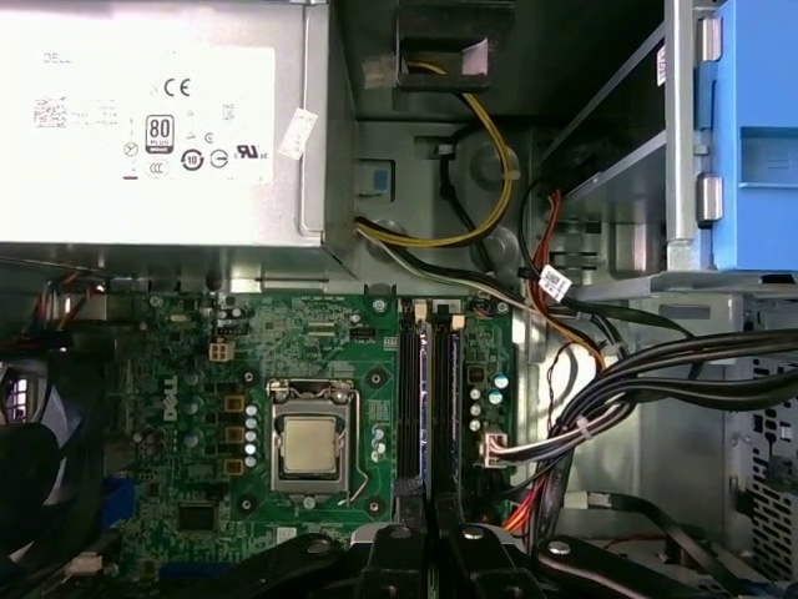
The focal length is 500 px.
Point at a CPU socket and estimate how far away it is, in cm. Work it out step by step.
Location: (312, 408)
Endpoints: (312, 379), (312, 494)
Size in pixels = 494 - 379 = 115 px
Physical size ≈ 6.6 cm
Distance = focal length * physical size / size in pixels = 500 * 6.6 / 115 = 28.7 cm
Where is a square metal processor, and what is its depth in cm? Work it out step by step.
Location: (308, 436)
Endpoints: (309, 417), (309, 474)
Size in pixels = 474 - 417 = 57 px
Physical size ≈ 3.3 cm
Distance = focal length * physical size / size in pixels = 500 * 3.3 / 57 = 28.9 cm
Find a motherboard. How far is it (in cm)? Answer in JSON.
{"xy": [258, 402], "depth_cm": 28.9}
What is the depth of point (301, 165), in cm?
15.2
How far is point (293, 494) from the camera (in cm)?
28.6
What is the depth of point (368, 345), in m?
0.292
